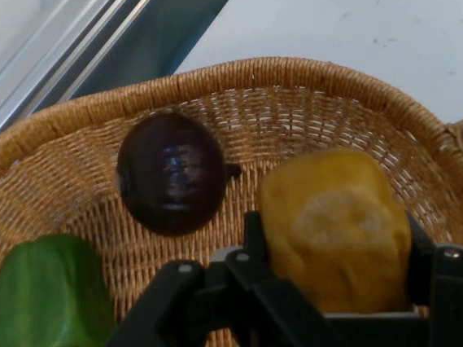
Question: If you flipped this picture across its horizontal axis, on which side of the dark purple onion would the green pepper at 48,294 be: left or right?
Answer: Left.

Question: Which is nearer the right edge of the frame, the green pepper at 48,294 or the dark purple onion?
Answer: The dark purple onion.

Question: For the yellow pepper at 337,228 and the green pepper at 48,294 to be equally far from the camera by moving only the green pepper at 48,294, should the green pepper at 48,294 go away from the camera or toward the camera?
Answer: Toward the camera.

